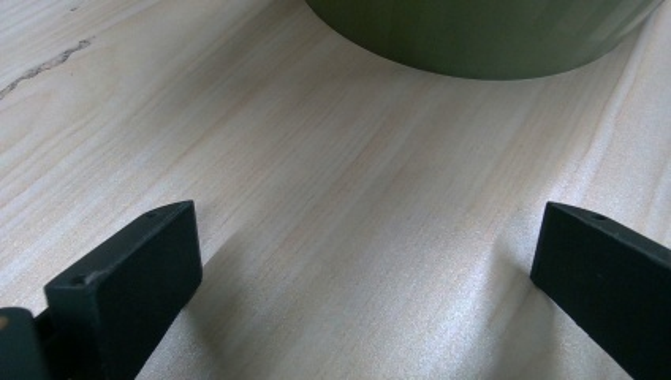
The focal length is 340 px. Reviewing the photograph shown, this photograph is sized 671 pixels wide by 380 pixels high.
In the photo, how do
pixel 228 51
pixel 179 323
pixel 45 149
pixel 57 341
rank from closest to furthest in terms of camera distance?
pixel 57 341 < pixel 179 323 < pixel 45 149 < pixel 228 51

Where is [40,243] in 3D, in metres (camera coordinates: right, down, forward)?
(-0.089, 0.016, 0.102)

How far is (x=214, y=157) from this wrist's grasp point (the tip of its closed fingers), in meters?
0.054

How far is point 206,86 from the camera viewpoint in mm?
130

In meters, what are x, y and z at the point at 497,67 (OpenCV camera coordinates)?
(0.061, -0.046, 0.128)

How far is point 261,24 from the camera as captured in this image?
145mm

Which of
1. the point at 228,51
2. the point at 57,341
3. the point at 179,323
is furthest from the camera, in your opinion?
the point at 228,51

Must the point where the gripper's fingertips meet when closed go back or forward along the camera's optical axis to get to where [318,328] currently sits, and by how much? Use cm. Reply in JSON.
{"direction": "back", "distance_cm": 2.1}

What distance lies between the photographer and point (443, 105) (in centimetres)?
12.7

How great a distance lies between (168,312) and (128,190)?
0.177 feet

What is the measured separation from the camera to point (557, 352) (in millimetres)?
91

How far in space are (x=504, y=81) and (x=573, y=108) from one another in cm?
2.7

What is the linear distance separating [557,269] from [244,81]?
4.61 inches

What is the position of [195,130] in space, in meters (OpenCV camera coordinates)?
(-0.049, -0.021, 0.121)

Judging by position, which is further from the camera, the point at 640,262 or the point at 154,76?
the point at 154,76

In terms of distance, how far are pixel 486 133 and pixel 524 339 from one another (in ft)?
0.220

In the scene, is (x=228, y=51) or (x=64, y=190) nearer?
(x=64, y=190)

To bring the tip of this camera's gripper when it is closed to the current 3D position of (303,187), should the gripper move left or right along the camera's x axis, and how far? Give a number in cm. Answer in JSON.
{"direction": "left", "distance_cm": 2.0}

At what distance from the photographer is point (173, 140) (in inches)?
4.68

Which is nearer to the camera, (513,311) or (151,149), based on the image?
(513,311)

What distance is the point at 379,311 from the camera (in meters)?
0.095

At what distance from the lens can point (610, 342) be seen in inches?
2.66

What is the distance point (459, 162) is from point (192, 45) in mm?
114

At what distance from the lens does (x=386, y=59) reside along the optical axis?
0.448 feet

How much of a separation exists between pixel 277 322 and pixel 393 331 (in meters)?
0.031

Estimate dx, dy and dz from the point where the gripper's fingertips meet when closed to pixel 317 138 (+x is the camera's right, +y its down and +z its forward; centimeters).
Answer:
(-1.6, -2.5, 0.6)

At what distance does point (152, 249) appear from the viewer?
6.8 centimetres
